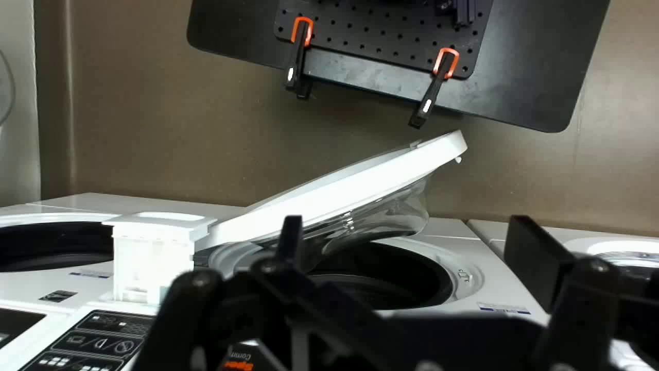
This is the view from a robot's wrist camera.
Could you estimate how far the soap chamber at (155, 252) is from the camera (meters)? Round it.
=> approximately 0.55 meters
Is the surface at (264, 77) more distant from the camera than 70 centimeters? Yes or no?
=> yes
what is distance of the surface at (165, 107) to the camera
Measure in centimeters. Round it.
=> approximately 143 centimeters
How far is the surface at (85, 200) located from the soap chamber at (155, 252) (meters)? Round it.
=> approximately 1.00 meters
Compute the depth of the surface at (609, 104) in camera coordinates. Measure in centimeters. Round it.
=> approximately 128 centimeters
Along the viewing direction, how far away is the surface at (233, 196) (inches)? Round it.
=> approximately 57 inches
